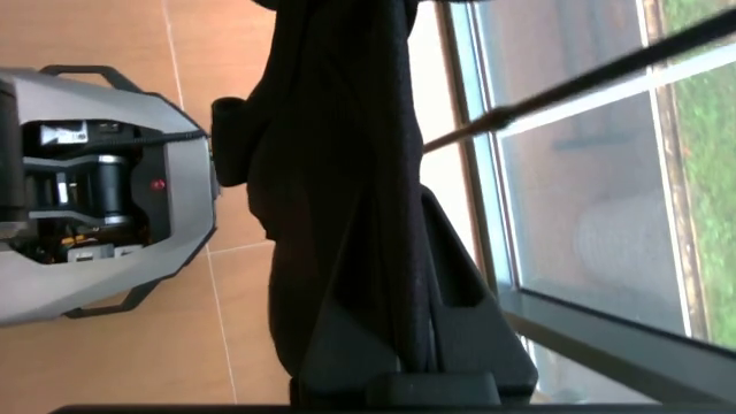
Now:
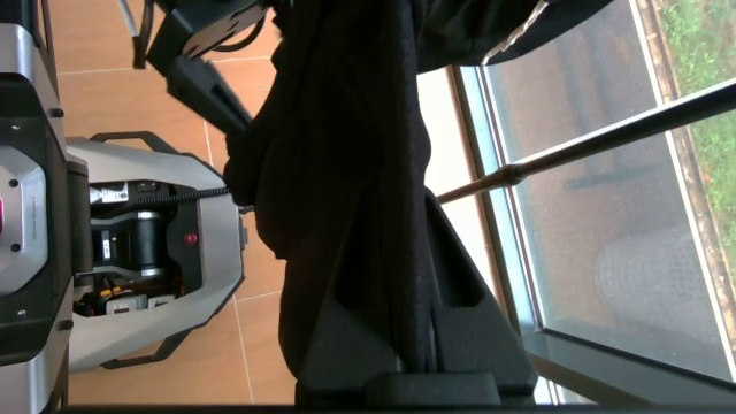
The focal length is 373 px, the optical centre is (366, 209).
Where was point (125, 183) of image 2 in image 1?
[84, 122]
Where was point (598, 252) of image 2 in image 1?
[580, 214]
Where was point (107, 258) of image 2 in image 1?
[64, 202]
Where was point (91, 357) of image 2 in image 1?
[51, 305]
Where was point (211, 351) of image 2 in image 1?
[183, 303]
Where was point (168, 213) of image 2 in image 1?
[133, 157]
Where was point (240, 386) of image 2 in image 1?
[215, 340]
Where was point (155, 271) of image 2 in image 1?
[120, 219]
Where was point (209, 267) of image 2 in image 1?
[178, 216]
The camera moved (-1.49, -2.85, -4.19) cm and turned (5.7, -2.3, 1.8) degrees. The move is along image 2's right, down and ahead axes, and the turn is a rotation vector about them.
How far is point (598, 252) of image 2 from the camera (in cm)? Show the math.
In image 1: (580, 214)
Lens distortion: small
With the camera's turn undone = (580, 214) rotated by (-5.7, 2.3, -1.8) degrees = (602, 245)
Parallax in y = 245 − 252 = -7 px, too small to triangulate
Depth by eye ≈ 115.3 cm
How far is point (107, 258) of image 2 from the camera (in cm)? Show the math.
In image 1: (64, 202)
Lens distortion: small
With the camera's turn undone = (64, 202) rotated by (-5.7, 2.3, -1.8) degrees = (87, 248)
Parallax in x = 87 − 107 = -20 px
Pixels from centre = 87 − 366 = -279 px
Depth = (focal length × move right − pixels from centre × move ahead) / parallax = (373 × (-1.49) − (-279) × (-4.19)) / (-20) = (-555.77 − 1169.01) / (-20) = -1724.78 / (-20) = 86.2 cm
